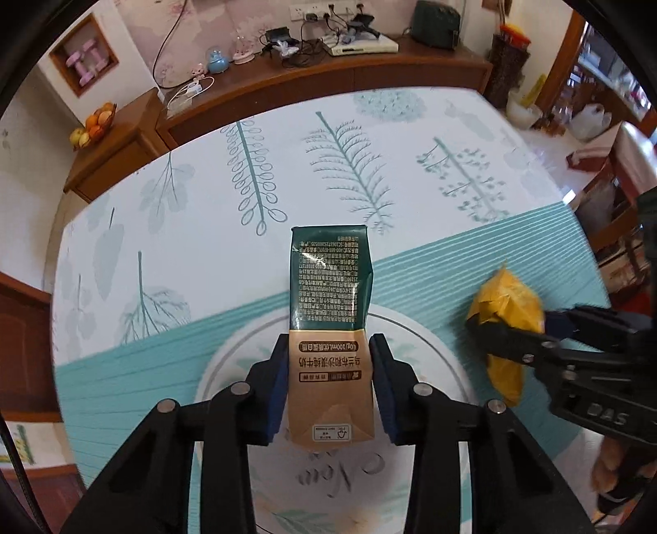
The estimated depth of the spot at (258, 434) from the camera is 2.5 inches.
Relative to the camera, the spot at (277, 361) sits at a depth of 3.7 inches.
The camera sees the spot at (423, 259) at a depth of 6.8 inches.
